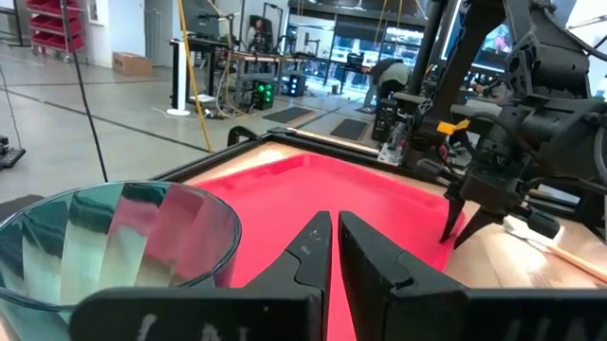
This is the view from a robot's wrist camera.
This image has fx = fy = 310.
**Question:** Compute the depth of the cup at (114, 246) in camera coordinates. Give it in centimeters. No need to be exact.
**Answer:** Somewhere near 16 cm.

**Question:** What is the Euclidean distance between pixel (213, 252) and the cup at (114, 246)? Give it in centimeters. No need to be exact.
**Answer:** approx 5 cm

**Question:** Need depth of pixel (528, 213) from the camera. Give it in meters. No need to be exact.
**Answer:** It's roughly 0.37 m from the lens.

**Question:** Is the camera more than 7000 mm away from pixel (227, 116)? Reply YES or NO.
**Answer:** NO.

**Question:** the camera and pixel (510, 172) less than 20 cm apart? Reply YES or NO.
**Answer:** NO.

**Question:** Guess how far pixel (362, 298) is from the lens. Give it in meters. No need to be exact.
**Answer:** It's about 0.07 m away.

